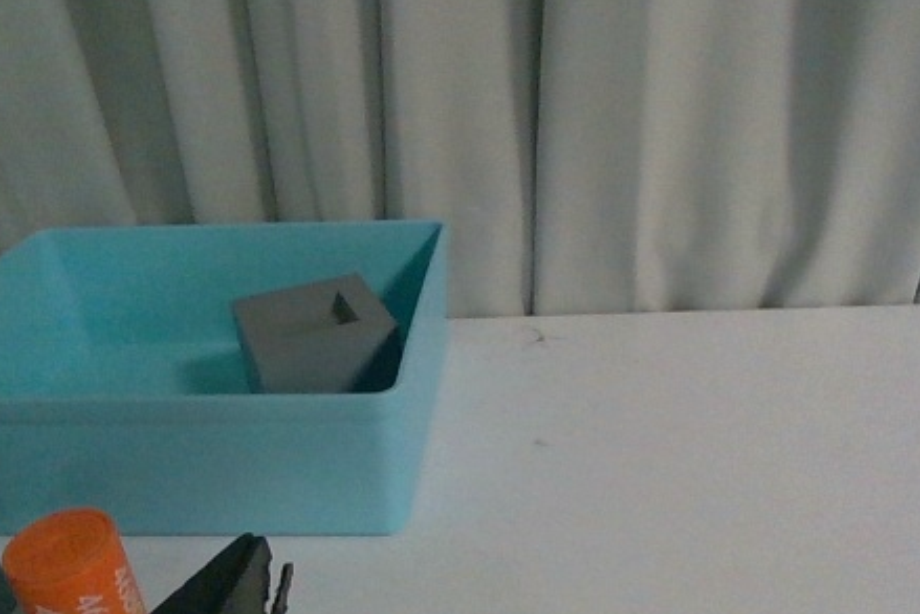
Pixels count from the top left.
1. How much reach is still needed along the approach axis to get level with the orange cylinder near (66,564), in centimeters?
18.8 centimeters or so.
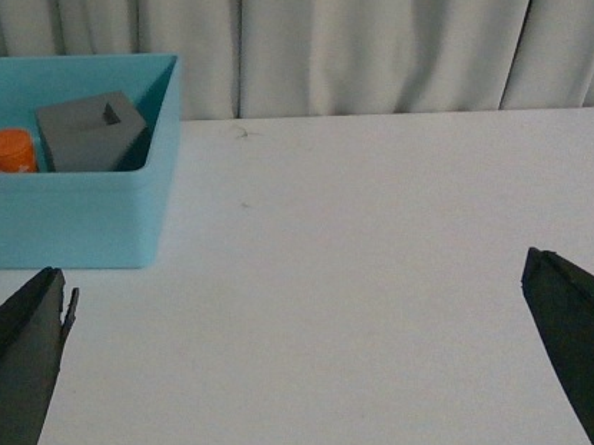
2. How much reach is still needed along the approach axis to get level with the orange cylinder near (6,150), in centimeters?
34.8 centimeters or so.
